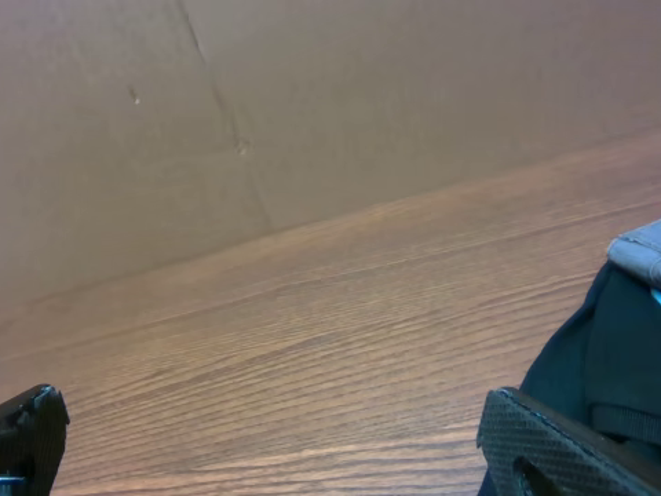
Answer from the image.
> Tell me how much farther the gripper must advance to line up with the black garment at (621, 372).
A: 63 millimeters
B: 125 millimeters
B
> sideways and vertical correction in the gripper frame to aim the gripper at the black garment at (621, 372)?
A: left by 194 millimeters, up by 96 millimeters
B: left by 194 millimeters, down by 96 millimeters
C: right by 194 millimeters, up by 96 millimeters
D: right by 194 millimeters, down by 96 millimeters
D
